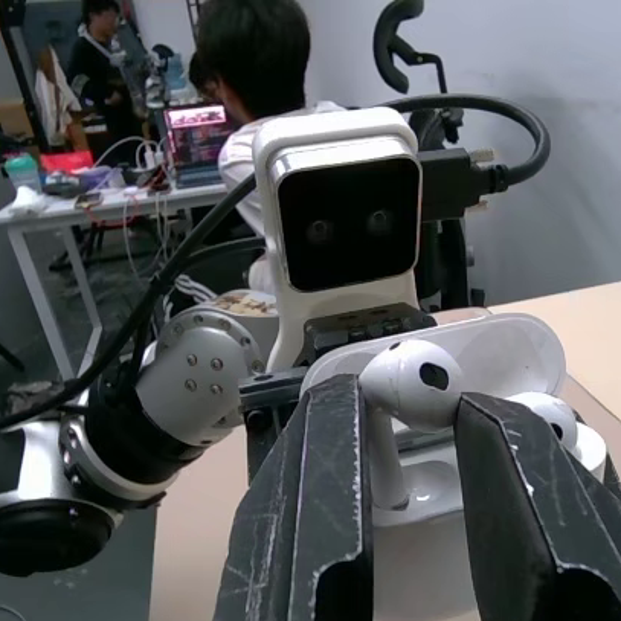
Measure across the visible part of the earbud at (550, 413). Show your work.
Actual size ~ 1.2 cm
Edges: (525, 392), (577, 435)
Size in pixels = sqrt((577 - 525)**2 + (435 - 392)**2) = 67 px
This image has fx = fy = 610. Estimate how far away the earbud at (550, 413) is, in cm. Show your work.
Depth = focal length * actual size / size in pixels = 610 * 1.2 / 67 = 10.9 cm
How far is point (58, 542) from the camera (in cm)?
28.7
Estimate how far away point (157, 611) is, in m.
0.38
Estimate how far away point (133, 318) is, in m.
0.25
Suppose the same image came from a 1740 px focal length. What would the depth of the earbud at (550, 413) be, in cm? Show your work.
Depth = focal length * actual size / size in pixels = 1740 * 1.2 / 67 = 31.2 cm
